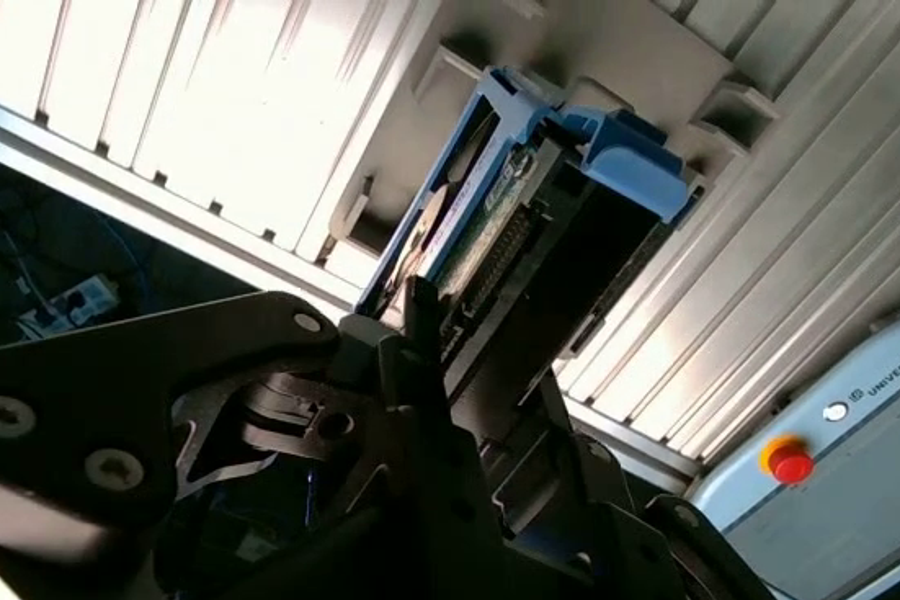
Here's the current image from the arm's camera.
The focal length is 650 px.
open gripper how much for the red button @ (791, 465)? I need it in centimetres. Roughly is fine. 3 cm
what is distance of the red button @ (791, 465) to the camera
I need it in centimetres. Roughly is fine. 48 cm
